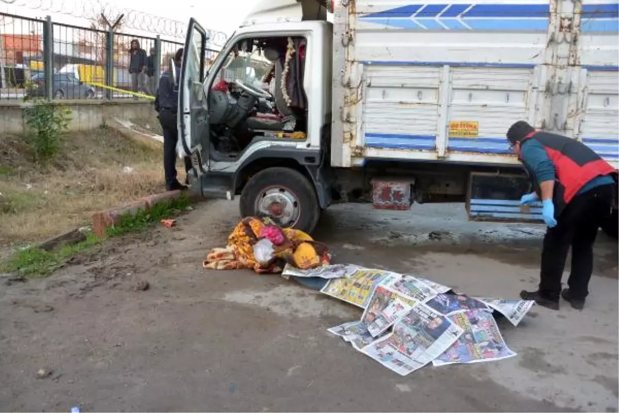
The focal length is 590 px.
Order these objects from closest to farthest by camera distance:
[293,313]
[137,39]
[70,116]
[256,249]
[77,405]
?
1. [77,405]
2. [293,313]
3. [256,249]
4. [70,116]
5. [137,39]

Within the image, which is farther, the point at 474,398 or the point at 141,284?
the point at 141,284

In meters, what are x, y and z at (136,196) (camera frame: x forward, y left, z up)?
(7.64, 2.23, 0.12)

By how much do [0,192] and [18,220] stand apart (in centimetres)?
98

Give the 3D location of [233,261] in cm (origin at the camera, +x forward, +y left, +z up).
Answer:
(534, 68, -50)

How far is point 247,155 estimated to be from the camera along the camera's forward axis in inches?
237

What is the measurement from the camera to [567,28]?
5246 mm

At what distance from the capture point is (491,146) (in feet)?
18.2

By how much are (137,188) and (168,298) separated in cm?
372

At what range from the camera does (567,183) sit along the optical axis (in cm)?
420

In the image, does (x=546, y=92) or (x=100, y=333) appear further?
(x=546, y=92)

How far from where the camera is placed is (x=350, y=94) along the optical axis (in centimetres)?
568

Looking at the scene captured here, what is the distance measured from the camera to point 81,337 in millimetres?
3824

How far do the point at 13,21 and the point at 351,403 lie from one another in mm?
8266

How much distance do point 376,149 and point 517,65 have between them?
1482 mm

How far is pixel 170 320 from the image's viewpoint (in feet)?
13.6

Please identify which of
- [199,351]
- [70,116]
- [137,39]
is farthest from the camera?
[137,39]

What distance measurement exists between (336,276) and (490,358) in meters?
1.49

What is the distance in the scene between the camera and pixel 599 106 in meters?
5.34

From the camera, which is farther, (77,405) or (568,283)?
(568,283)

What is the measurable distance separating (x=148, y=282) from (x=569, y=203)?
3.30m

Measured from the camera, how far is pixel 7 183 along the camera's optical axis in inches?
299

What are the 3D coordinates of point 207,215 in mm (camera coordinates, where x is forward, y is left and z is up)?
(7367, 1268, -106)
